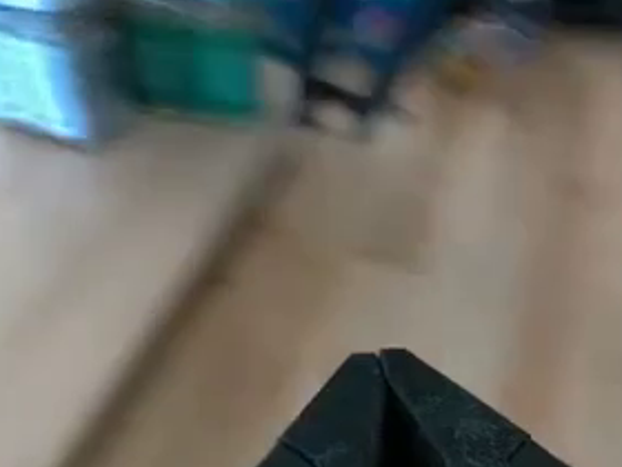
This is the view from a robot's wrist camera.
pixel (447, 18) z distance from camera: 271 millimetres
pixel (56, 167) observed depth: 446 millimetres
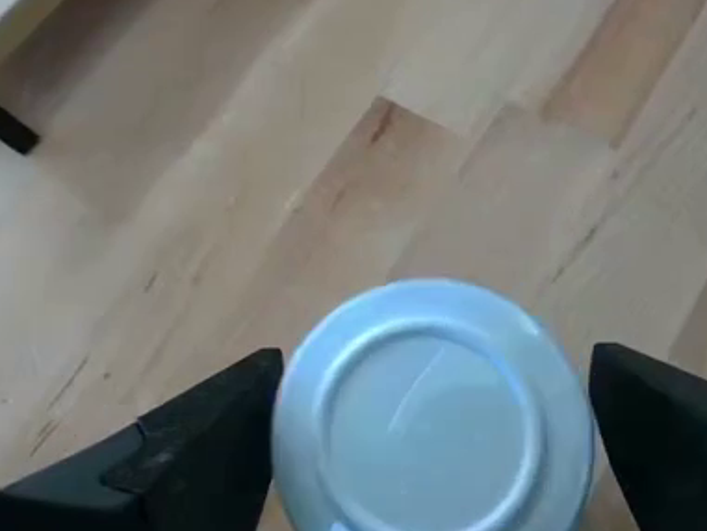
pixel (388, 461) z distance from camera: 84 millimetres
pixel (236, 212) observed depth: 226 millimetres
